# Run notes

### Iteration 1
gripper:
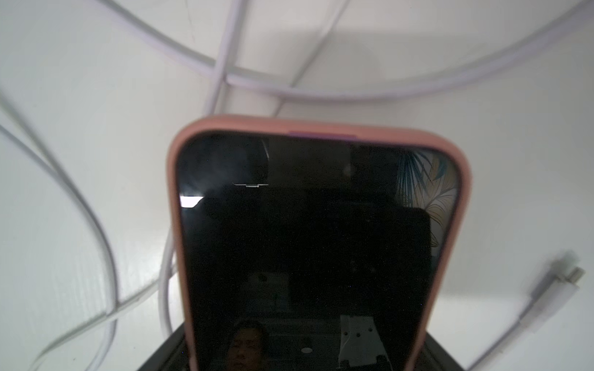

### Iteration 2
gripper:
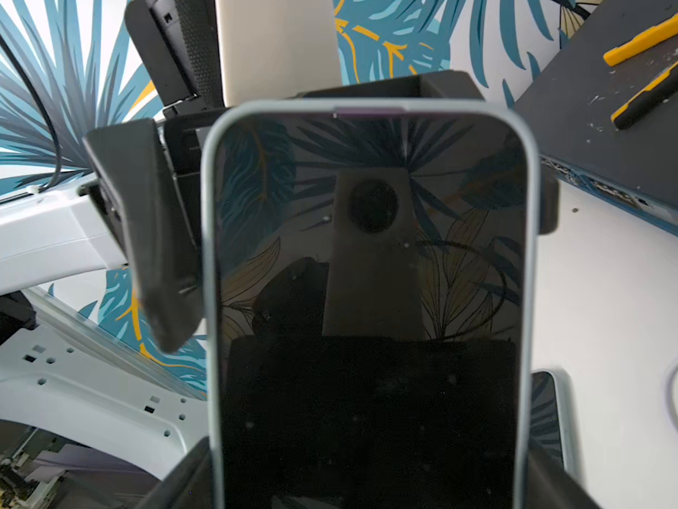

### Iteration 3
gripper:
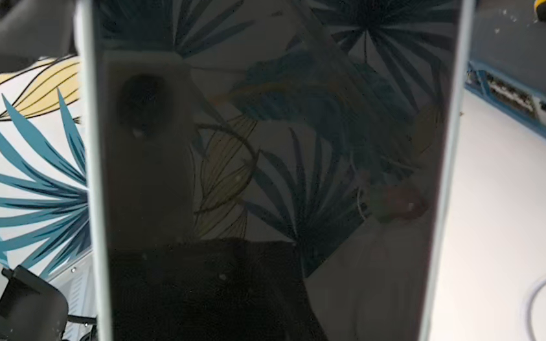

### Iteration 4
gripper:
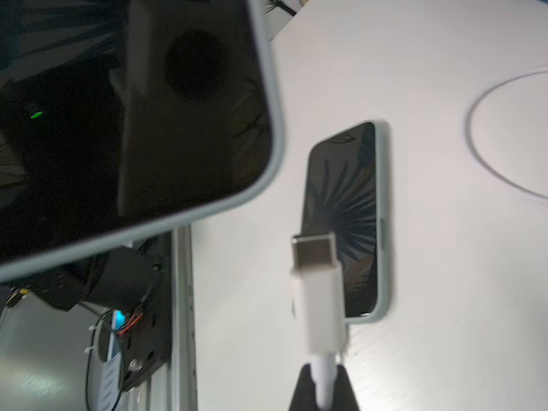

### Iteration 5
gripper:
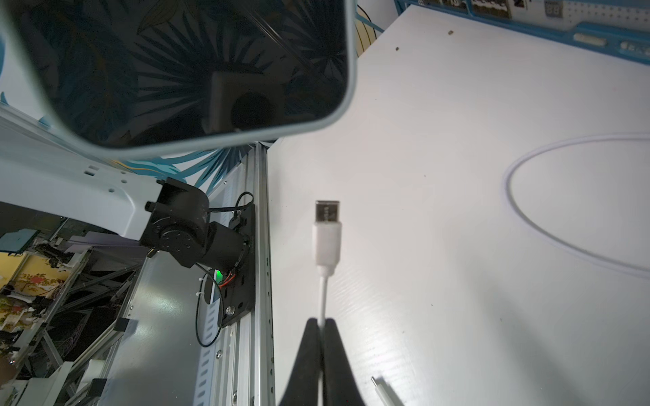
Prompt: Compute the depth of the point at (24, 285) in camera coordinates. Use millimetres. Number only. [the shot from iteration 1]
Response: 125

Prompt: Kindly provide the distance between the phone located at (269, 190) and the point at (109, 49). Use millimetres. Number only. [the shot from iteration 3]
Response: 38

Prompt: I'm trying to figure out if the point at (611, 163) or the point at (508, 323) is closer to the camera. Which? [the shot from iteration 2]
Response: point at (508, 323)

